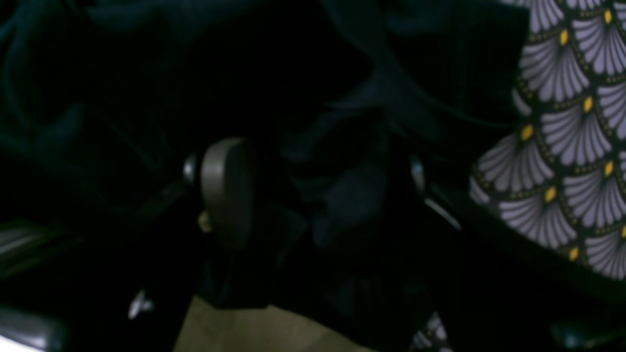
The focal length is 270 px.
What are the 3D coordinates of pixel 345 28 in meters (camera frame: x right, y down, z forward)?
(0.011, -0.050, 0.090)

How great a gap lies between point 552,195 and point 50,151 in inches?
8.11

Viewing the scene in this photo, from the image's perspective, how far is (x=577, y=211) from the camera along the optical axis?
117 mm

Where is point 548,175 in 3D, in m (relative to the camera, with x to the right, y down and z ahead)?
(0.103, 0.000, 0.116)

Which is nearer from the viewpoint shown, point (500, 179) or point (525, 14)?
point (525, 14)

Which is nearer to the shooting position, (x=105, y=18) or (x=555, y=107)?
(x=105, y=18)

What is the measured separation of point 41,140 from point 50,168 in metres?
0.011

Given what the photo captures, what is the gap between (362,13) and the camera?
0.095m

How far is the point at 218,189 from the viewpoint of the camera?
0.078 metres

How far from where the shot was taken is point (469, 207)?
0.068 meters

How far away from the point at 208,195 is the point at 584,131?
0.150 m

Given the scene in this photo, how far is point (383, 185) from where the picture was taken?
0.093m

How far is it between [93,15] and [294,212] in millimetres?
98

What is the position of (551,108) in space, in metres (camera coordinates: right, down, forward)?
(0.100, -0.029, 0.111)

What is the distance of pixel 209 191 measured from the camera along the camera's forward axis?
78 millimetres

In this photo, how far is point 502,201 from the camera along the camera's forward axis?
12.1cm

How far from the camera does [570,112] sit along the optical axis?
4.36 inches

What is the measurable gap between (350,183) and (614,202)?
0.119 m

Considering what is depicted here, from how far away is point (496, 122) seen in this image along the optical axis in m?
0.096

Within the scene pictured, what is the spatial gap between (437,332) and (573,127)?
0.113 metres

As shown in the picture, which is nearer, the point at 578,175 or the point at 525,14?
the point at 525,14
